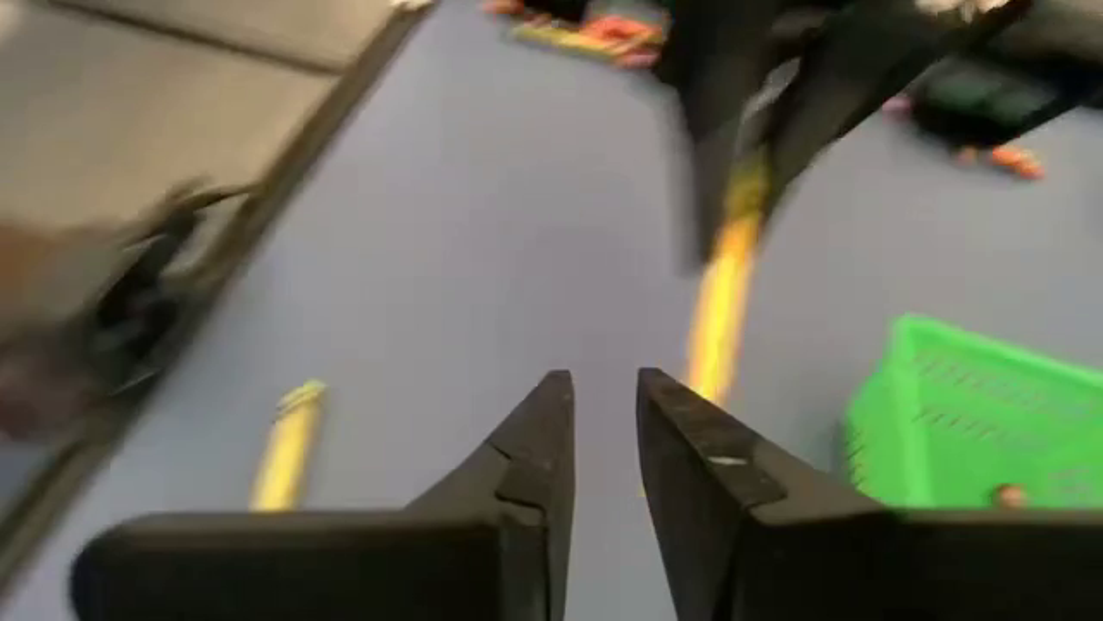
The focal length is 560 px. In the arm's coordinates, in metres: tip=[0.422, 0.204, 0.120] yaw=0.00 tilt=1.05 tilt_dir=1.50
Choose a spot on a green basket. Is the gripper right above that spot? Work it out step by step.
Green basket: at (974, 416)
Spot straight below the gripper: (537, 569)
Offset right in the image ≈ 0.187 m
Offset up in the image ≈ 0.061 m
Image right, in the arm's axes = (cos(yaw), sin(yaw)) = (cos(0.00), sin(0.00)) = (1.000, 0.000)
Image up, in the arm's axes = (-sin(yaw), cos(yaw)) = (0.000, 1.000)
Move = offset right * image right + offset up * image up = 0.187 * (1.000, 0.000) + 0.061 * (0.000, 1.000) = (0.187, 0.061) m
New position = tip + move = (0.422, 0.204) + (0.187, 0.061) = (0.609, 0.265) m
Length of the move = sqrt(0.187^2 + 0.061^2) = 0.197 m
Lined up (within 0.02 m)? 0.197 >= 0.02, so no
